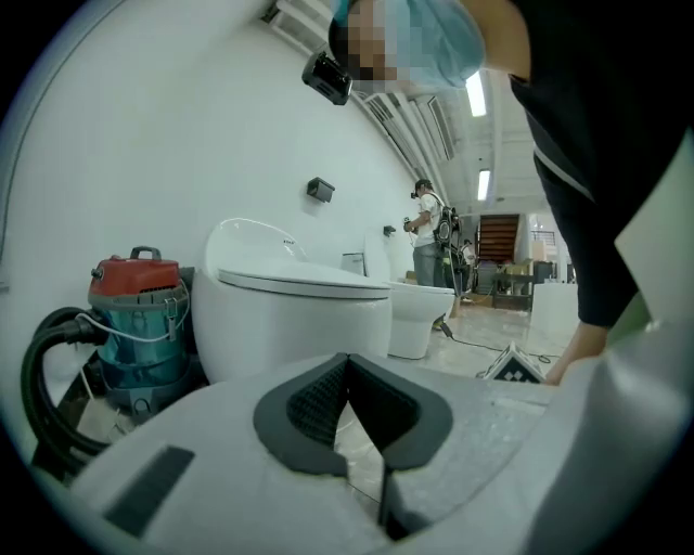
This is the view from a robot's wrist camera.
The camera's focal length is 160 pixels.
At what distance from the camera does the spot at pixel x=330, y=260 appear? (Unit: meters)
1.3 m
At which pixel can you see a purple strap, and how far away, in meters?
No purple strap visible
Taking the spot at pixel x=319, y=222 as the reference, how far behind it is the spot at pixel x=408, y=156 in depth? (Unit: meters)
1.2 m
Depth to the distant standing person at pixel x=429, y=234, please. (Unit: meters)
1.5 m
